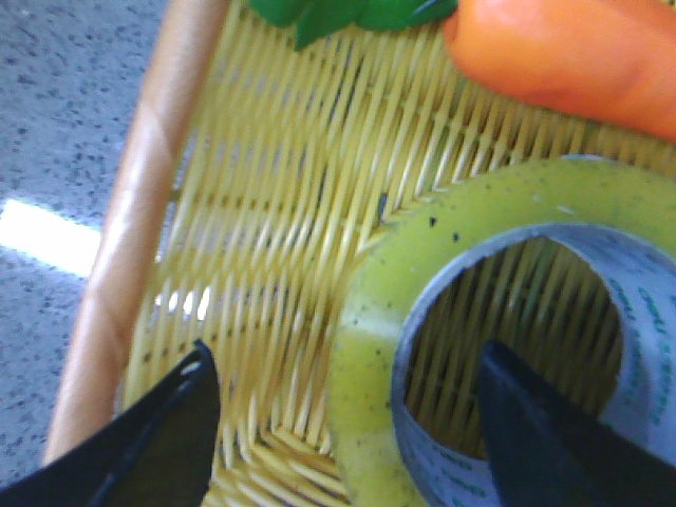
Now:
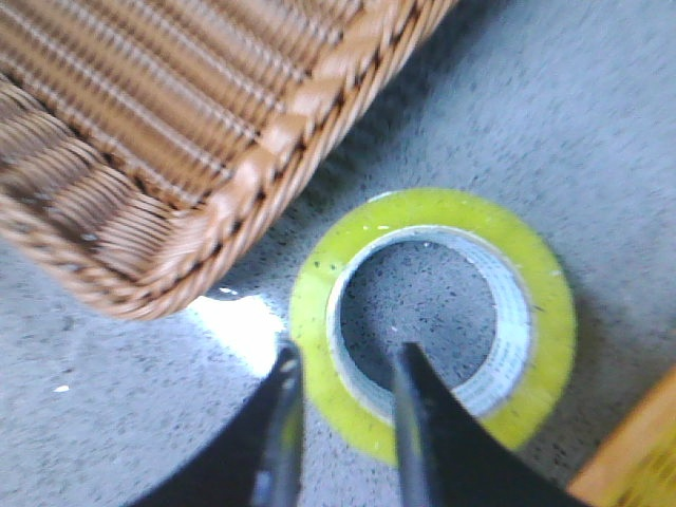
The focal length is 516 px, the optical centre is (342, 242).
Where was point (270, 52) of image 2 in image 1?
out of view
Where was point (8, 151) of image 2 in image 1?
out of view
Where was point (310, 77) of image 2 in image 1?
out of view
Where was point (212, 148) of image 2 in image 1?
out of view
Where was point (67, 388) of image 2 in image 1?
out of view
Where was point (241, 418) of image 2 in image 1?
on the gripper
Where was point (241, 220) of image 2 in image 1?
out of view
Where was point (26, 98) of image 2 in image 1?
out of view
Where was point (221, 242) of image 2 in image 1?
out of view
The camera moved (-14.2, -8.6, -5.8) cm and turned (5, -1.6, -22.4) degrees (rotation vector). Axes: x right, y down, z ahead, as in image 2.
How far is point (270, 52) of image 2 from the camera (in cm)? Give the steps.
Same point in image 1: out of view, so can't triangulate
Estimated depth ≈ 24.8 cm
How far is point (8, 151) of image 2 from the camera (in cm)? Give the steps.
Same point in image 1: out of view, so can't triangulate
Estimated depth ≈ 21.5 cm
